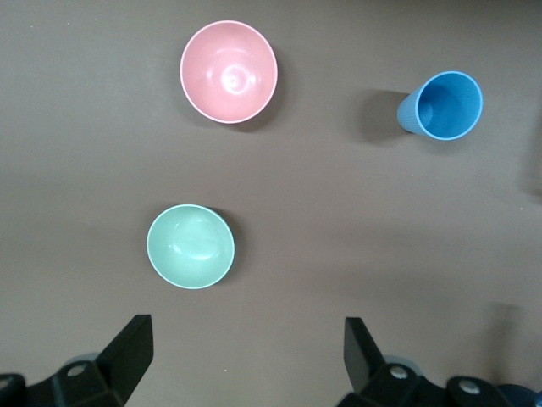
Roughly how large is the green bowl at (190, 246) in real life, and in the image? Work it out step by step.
True span ≈ 13.6 cm
Edges: (146, 246), (234, 246)
Apparent span = 234 - 146 = 88 px
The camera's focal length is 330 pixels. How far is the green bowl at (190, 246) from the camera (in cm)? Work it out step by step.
Depth = focal length · true span / apparent span = 330 · 13.6 / 88 = 51.0 cm
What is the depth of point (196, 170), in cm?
53.1
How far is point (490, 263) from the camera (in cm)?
54.5
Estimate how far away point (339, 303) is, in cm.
56.5
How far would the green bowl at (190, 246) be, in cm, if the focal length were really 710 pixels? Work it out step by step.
Depth = focal length · true span / apparent span = 710 · 13.6 / 88 = 109.7 cm
